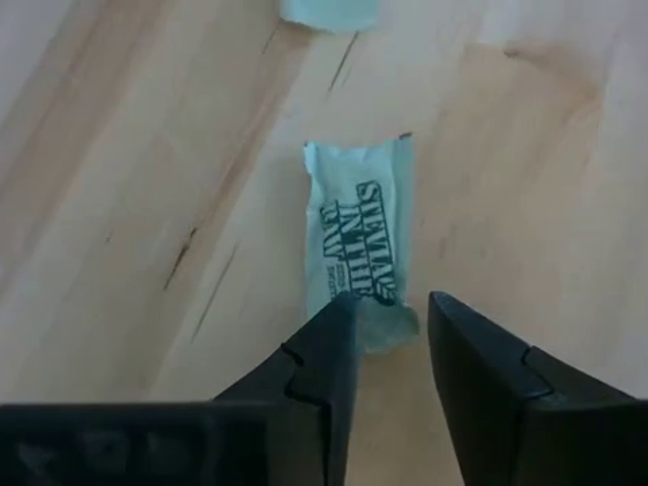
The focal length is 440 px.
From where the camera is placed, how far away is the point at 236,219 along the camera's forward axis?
0.122 m

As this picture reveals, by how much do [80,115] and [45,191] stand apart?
2.4 centimetres

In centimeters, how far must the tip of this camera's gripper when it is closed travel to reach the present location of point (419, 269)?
1.5

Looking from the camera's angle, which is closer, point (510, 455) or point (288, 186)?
point (510, 455)

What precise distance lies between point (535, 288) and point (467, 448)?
0.054 m

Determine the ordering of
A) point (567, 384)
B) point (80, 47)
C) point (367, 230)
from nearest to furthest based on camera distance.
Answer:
1. point (567, 384)
2. point (367, 230)
3. point (80, 47)

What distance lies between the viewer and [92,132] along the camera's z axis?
0.130 m

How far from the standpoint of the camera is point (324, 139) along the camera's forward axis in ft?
0.417

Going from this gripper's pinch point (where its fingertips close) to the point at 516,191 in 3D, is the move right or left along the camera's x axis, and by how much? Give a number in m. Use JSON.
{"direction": "right", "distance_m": 0.035}

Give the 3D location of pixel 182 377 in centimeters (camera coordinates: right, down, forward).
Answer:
(-3.5, 3.4, 11.3)

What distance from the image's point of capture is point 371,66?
0.433 feet

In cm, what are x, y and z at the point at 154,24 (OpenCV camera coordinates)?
(-5.1, -6.7, 13.8)

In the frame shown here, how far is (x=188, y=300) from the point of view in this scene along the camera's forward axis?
11.7 centimetres

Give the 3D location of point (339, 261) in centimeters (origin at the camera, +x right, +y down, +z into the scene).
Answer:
(0.4, 0.5, 11.2)

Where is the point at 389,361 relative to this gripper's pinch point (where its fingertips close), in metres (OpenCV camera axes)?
(-0.003, 0.012, 0.004)

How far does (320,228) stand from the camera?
11.5cm

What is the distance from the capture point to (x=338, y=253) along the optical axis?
0.370ft

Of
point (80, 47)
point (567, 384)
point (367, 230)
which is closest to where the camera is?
point (567, 384)

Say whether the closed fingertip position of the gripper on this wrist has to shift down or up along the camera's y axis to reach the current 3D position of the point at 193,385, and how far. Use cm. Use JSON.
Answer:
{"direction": "down", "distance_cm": 1.8}

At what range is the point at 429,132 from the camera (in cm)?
12.6

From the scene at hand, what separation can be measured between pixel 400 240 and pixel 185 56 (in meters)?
0.085

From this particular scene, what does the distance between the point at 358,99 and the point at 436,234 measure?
0.152 ft

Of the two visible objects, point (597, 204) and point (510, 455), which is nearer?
point (510, 455)

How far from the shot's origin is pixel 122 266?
4.74 inches

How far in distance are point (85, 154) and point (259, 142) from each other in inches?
1.91

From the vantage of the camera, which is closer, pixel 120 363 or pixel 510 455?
pixel 510 455

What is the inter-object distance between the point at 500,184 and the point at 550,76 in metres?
0.041
